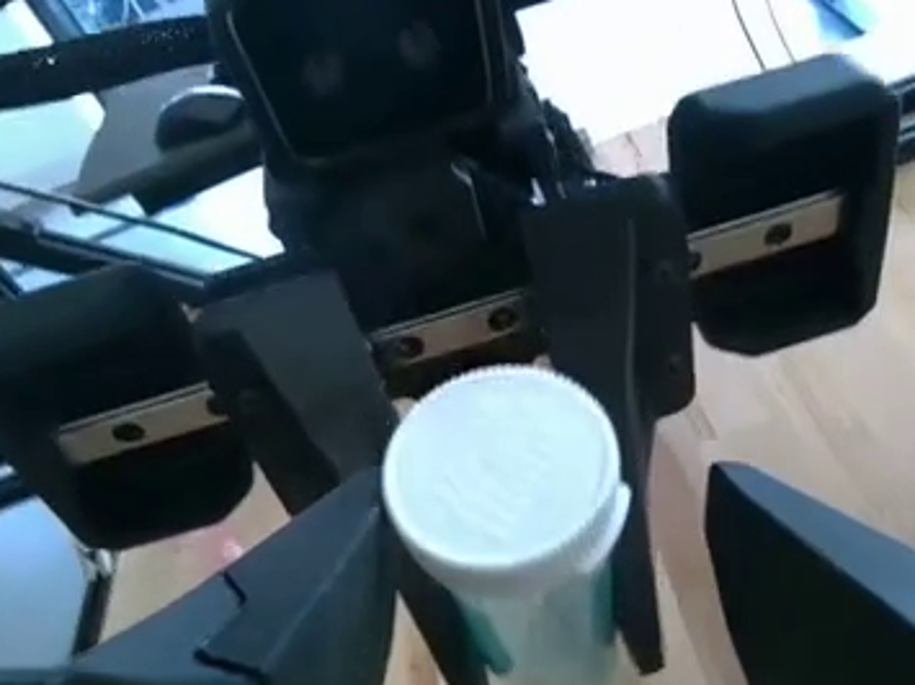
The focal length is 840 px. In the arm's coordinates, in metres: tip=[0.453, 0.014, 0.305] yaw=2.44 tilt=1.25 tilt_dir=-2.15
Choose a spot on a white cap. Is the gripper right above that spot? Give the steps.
White cap: pixel (503, 490)
Spot straight below the gripper: (567, 495)
Error right in the picture: about -0.002 m
Error up in the picture: about -0.013 m
Picture right, in the arm's axes = (cos(yaw), sin(yaw)) = (cos(2.44), sin(2.44)) = (-0.764, 0.645)
Picture up, in the arm's axes = (-sin(yaw), cos(yaw)) = (-0.645, -0.764)
Move = error right * picture right + error up * picture up = -0.002 * (-0.764, 0.645) + (-0.013) * (-0.645, -0.764) = (0.010, 0.009) m
New position = tip + move = (0.453, 0.014) + (0.010, 0.009) = (0.463, 0.023) m
Distance to move = sqrt(0.010^2 + 0.009^2) = 0.013 m
Lined up (within 0.02 m)? 0.013 < 0.02, so yes
